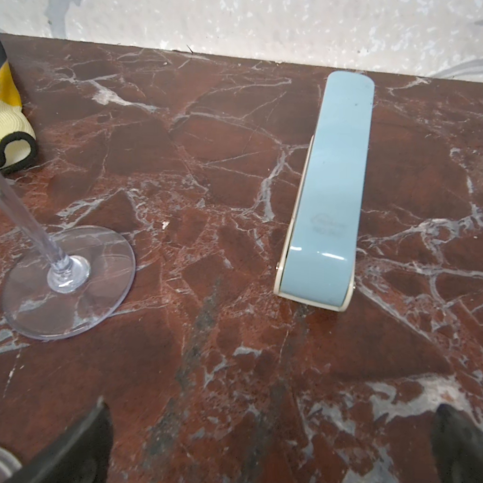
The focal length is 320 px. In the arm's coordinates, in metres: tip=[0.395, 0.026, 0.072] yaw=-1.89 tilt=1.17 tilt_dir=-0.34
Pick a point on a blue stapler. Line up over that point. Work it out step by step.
Blue stapler: at (331, 186)
Spot straight below the gripper: (255, 453)
Offset right in the picture: about 0.037 m
Offset up in the picture: about 0.106 m
Picture right, in the arm's axes = (cos(yaw), sin(yaw)) = (cos(-1.89), sin(-1.89)) = (-0.314, -0.949)
Picture up, in the arm's axes = (-sin(yaw), cos(yaw)) = (0.949, -0.314)
Move = offset right * picture right + offset up * picture up = 0.037 * (-0.314, -0.949) + 0.106 * (0.949, -0.314) = (0.089, -0.068) m
New position = tip + move = (0.395, 0.026) + (0.089, -0.068) = (0.484, -0.042) m
Distance to move = sqrt(0.089^2 + (-0.068)^2) = 0.112 m
Lined up to begin with (within 0.02 m)? 0.112 >= 0.02, so no
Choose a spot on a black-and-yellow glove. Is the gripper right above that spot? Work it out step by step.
Black-and-yellow glove: at (11, 113)
Spot straight below the gripper: (255, 453)
Offset right in the picture: about -0.201 m
Offset up in the picture: about 0.216 m
Picture right, in the arm's axes = (cos(yaw), sin(yaw)) = (cos(-1.89), sin(-1.89)) = (-0.314, -0.949)
Picture up, in the arm's axes = (-sin(yaw), cos(yaw)) = (0.949, -0.314)
Move = offset right * picture right + offset up * picture up = -0.201 * (-0.314, -0.949) + 0.216 * (0.949, -0.314) = (0.268, 0.123) m
New position = tip + move = (0.395, 0.026) + (0.268, 0.123) = (0.663, 0.149) m
Distance to move = sqrt(0.268^2 + 0.123^2) = 0.295 m
Lined up (within 0.02 m)? 0.295 >= 0.02, so no
